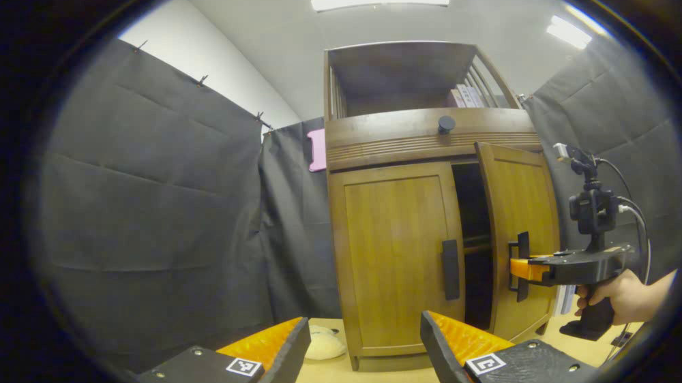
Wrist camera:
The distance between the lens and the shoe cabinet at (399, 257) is 38 centimeters.
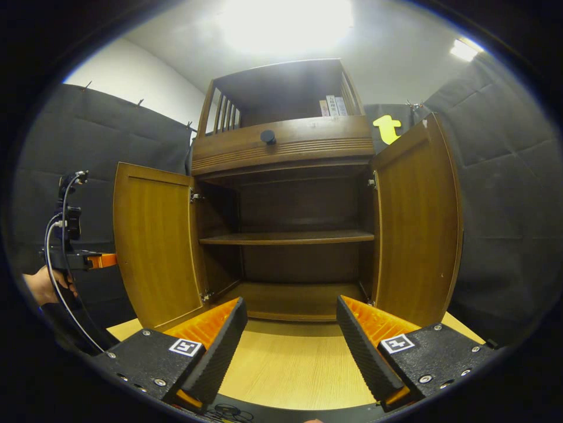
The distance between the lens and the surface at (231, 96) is 78 centimeters.
